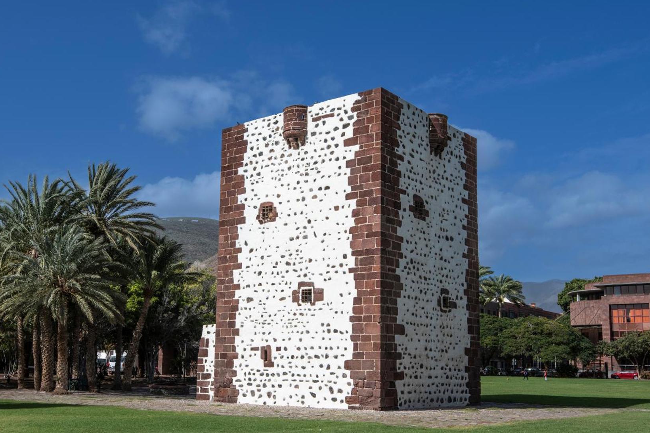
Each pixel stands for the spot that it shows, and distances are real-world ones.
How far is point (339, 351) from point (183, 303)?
27.6 m

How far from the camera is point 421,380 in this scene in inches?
784

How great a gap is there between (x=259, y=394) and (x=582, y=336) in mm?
51603

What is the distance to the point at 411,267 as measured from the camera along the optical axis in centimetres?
2005

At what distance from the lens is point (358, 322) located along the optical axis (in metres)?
18.9

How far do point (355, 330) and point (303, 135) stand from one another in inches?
233

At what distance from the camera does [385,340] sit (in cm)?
1861

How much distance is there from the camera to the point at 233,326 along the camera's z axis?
22055 millimetres

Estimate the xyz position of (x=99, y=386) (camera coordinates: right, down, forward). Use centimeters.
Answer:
(-1058, 796, 3469)

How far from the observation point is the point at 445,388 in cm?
2102

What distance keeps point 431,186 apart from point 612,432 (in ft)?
32.8

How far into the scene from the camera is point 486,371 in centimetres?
7511

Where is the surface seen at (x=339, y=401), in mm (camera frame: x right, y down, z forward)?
(378, 4804, 19005)

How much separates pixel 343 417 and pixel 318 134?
824 cm

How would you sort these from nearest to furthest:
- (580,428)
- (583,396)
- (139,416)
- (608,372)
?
(580,428) < (139,416) < (583,396) < (608,372)

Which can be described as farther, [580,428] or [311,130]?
[311,130]

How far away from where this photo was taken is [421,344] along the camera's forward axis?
66.1 feet

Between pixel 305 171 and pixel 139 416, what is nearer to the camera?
pixel 139 416

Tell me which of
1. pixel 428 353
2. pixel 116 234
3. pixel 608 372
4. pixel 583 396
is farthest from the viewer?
pixel 608 372

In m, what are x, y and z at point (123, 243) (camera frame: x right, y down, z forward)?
(-9.53, 1.29, 34.82)

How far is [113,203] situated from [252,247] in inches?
552

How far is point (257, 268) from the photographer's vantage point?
21668mm

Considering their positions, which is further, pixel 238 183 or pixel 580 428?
pixel 238 183
